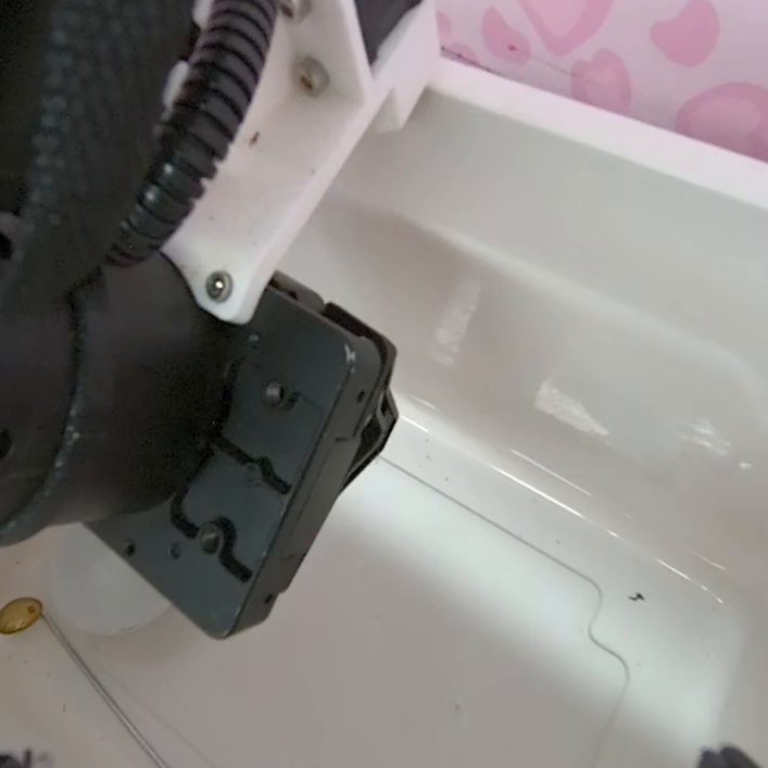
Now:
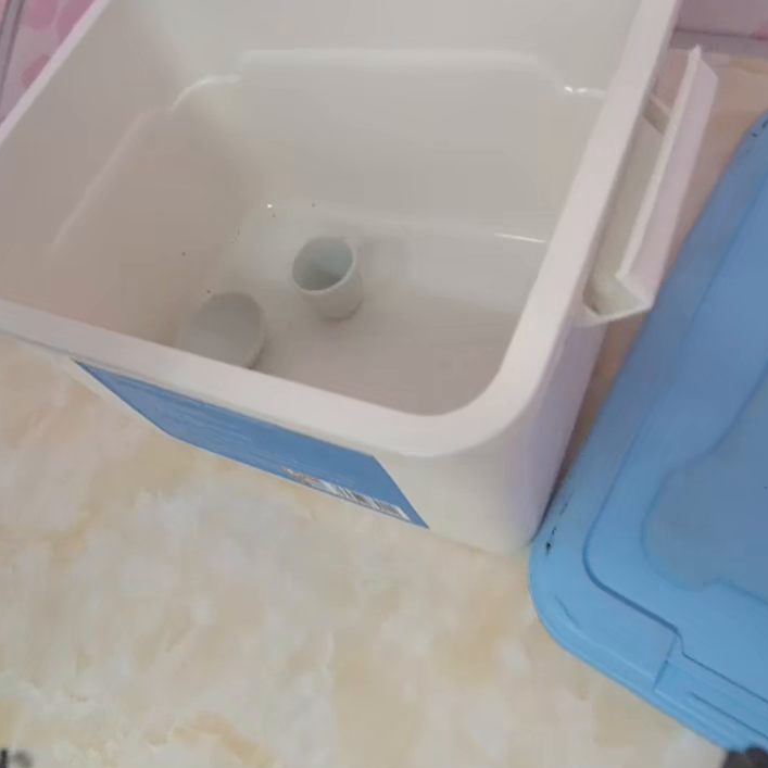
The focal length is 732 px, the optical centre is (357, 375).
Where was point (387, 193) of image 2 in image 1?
[414, 388]
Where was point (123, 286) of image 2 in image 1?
out of view
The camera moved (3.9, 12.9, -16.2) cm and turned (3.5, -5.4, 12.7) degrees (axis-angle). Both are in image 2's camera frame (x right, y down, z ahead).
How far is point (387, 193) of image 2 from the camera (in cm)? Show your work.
Match in image 1: (414, 388)
Lens distortion: small, but non-square pixels can throw off triangulation
Estimated depth ≈ 48.6 cm
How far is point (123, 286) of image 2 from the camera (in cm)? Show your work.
Match in image 1: out of view, so can't triangulate
Estimated depth ≈ 46.5 cm
